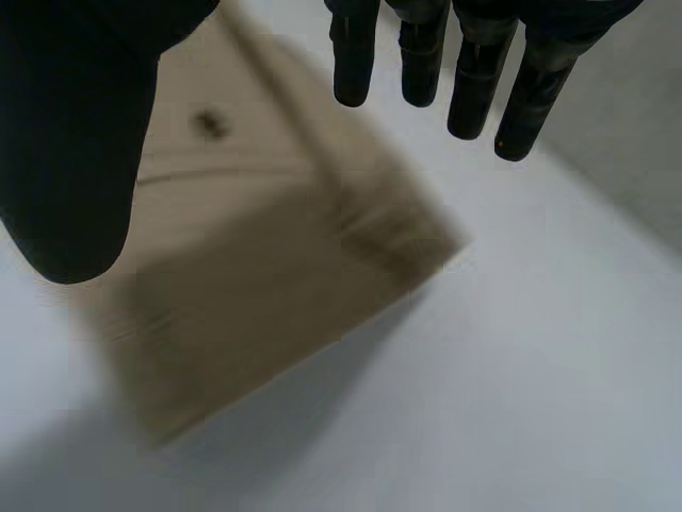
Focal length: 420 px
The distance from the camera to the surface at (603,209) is 0.573 m.
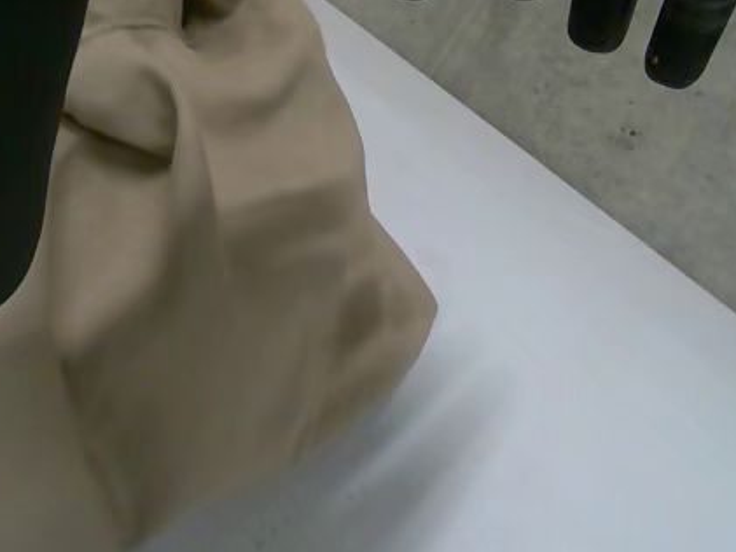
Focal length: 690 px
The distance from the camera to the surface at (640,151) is 0.647 m.
